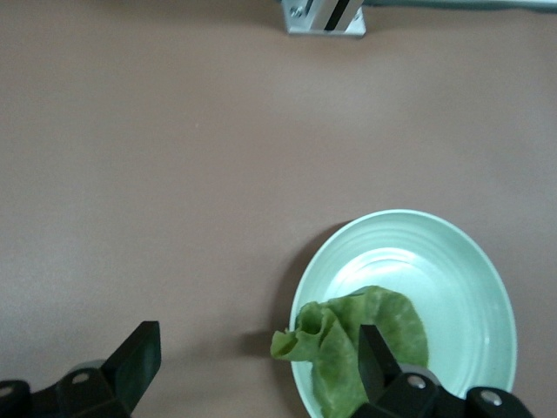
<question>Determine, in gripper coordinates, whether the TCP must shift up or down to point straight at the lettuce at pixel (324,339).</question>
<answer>down</answer>
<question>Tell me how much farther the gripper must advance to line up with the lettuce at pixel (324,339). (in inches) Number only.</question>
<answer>3.4</answer>
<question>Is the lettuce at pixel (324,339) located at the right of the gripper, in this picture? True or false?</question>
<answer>true</answer>
